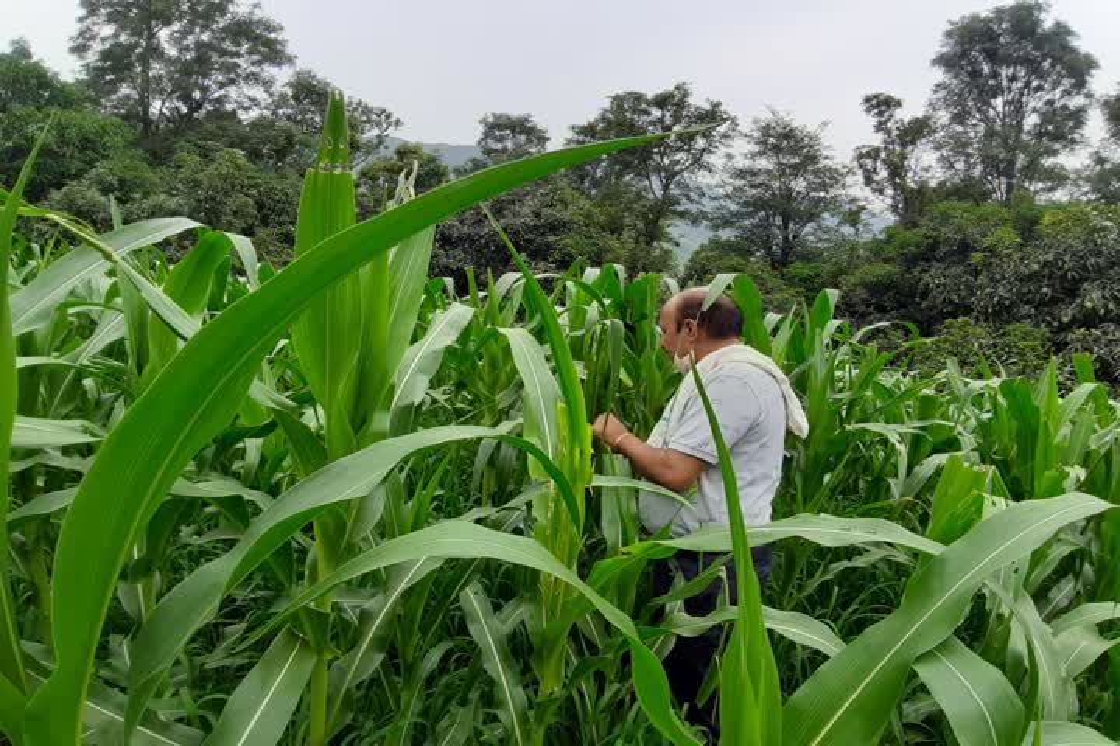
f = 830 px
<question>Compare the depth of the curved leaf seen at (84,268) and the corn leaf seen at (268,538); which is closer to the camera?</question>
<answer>the corn leaf</answer>
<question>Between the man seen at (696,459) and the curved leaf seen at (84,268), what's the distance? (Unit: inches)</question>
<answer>approximately 65.9 inches</answer>
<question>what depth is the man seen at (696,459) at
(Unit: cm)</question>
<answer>approximately 249.1 centimetres</answer>
